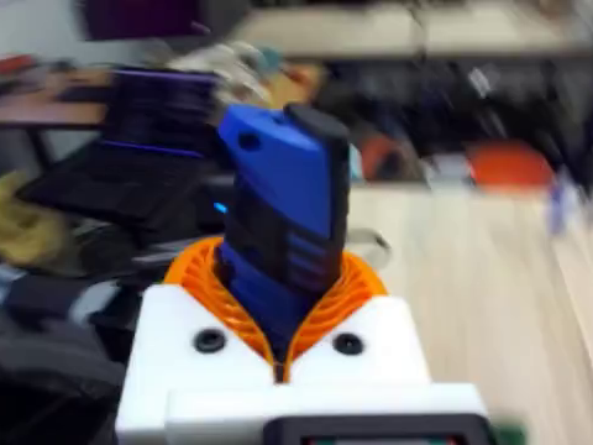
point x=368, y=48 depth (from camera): 197.8 cm
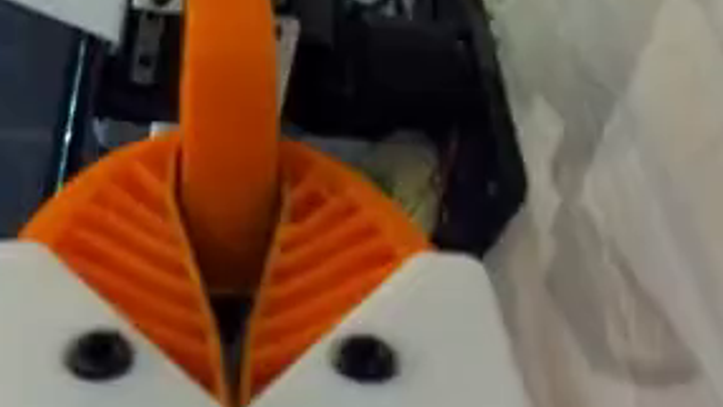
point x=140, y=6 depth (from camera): 33.5 cm
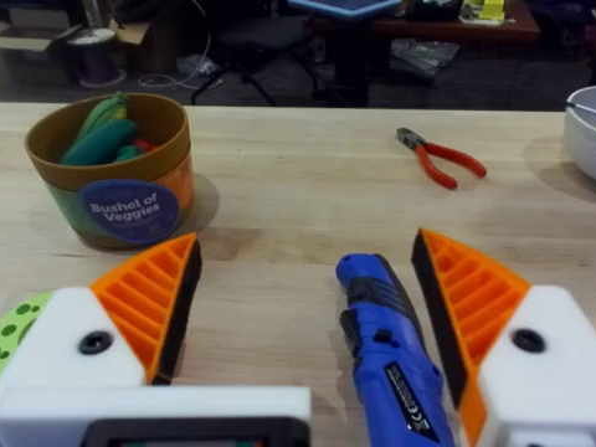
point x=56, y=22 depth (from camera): 309.2 cm
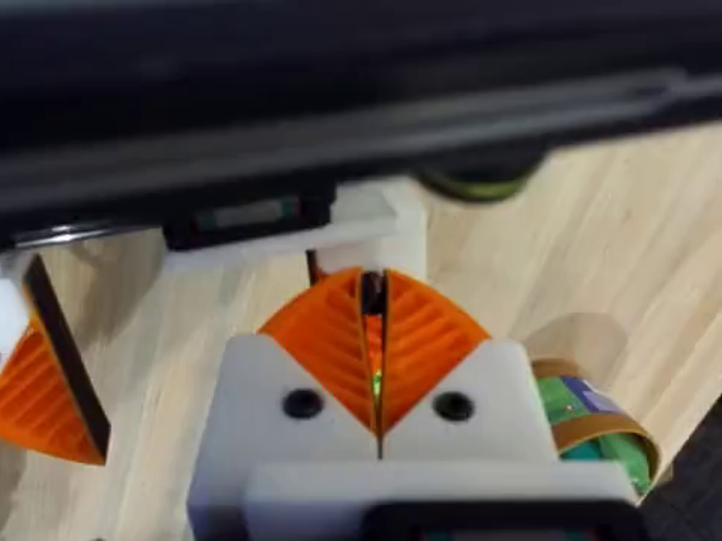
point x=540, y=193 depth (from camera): 41.9 cm
